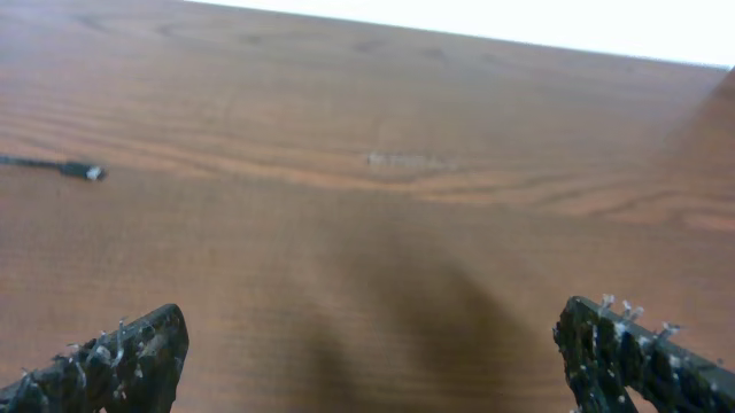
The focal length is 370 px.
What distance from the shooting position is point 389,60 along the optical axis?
1.446ft

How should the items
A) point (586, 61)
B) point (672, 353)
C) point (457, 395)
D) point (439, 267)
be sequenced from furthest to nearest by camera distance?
point (586, 61), point (439, 267), point (457, 395), point (672, 353)

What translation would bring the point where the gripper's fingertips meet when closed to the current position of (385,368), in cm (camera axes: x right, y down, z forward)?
(1.1, 5.1, 10.0)

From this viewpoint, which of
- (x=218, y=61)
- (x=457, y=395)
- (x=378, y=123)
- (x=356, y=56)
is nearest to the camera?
(x=457, y=395)

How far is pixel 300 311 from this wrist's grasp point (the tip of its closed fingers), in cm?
12.5

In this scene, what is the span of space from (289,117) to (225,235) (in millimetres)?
142

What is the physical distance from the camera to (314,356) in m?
0.20

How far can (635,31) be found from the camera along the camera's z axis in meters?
0.52

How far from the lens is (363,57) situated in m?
0.44

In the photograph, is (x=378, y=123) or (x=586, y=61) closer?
(x=378, y=123)

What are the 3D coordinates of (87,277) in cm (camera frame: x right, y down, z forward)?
(-15.9, 4.1, 21.2)

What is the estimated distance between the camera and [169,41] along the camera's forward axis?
41.4 centimetres

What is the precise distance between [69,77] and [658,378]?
45.7 cm

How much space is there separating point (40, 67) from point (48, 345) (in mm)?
304

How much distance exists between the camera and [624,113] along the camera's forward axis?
0.42m

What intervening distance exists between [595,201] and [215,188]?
0.990ft

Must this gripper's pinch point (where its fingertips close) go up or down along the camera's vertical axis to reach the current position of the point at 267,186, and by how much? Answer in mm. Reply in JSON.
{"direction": "up", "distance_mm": 49}

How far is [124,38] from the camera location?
0.41m

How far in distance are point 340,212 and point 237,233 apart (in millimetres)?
72

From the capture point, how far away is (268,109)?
1.132 ft

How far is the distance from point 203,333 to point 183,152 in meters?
0.16

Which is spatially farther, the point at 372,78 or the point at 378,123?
the point at 372,78

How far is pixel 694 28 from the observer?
511mm

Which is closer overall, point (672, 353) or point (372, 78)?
point (672, 353)

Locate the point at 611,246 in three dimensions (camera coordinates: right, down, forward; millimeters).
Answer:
(182, 30, 273)

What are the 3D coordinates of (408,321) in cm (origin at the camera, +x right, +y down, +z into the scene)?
(2.5, 6.7, 21.5)

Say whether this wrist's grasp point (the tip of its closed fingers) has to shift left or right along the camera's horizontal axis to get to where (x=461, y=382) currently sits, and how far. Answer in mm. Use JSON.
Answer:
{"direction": "right", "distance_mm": 51}
